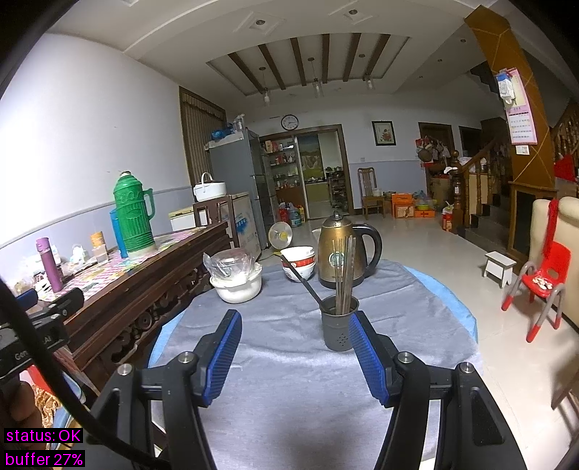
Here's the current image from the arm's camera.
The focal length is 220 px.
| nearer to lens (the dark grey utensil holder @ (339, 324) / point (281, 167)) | the dark grey utensil holder @ (339, 324) |
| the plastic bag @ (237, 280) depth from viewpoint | 66 centimetres |
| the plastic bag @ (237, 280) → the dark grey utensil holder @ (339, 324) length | 37 centimetres |
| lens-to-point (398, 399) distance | 6 centimetres |
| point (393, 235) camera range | 302 centimetres |
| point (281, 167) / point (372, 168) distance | 199 centimetres |
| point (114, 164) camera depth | 126 centimetres |
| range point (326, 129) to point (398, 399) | 503 centimetres |
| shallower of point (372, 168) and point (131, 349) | point (131, 349) |
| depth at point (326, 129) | 421 centimetres |
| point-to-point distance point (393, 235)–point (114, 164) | 345 centimetres |
